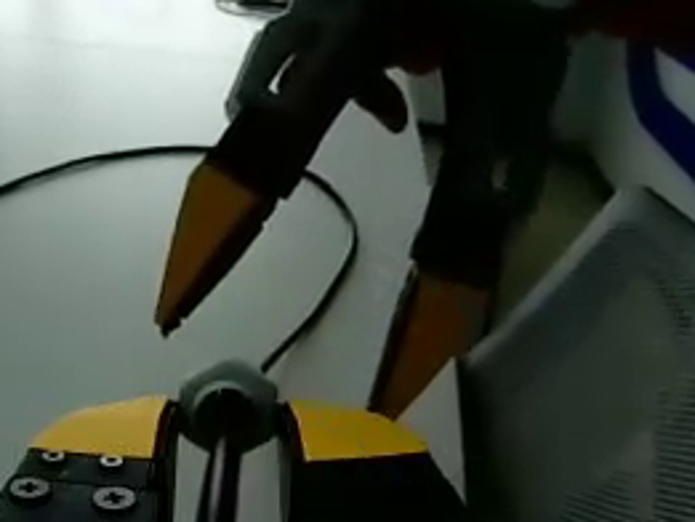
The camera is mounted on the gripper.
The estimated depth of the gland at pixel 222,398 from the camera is 11.9 cm.
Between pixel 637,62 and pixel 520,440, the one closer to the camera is pixel 520,440.
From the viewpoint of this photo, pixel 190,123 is 60.7 cm away.
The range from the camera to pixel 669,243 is 27.4 cm.
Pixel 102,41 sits 80.7 cm from the camera.
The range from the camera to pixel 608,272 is 30.6 cm.
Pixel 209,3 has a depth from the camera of 110.6 cm.
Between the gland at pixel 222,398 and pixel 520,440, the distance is 25.2 cm.
